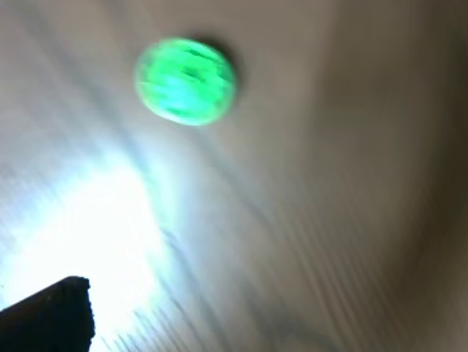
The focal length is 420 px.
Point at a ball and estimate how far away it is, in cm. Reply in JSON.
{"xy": [186, 83], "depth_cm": 26.0}
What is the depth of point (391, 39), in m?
0.294
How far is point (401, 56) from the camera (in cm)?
29.5
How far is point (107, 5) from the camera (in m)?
0.276
